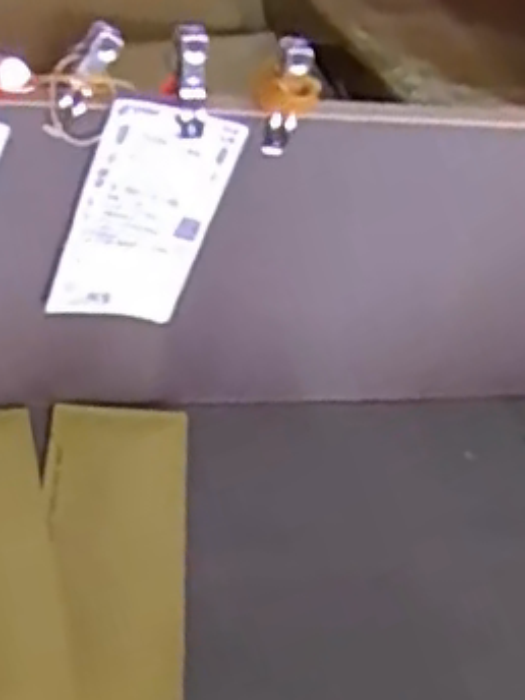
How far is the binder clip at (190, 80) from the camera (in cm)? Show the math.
Endpoints: (191, 22), (191, 138)
Real span ≈ 5.8 cm
Span in the image = 138 - 22 = 116 px
Focal length ≈ 1130 px
Distance = focal length * real span / span in the image = 1130 * 5.8 / 116 = 56.5 cm
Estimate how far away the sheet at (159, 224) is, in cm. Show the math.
Endpoints: (173, 106), (101, 314)
Real span ≈ 11.9 cm
Span in the image = sqrt((173 - 101)^2 + (314 - 106)^2) = 220 px
Distance = focal length * real span / span in the image = 1130 * 11.9 / 220 = 61.1 cm
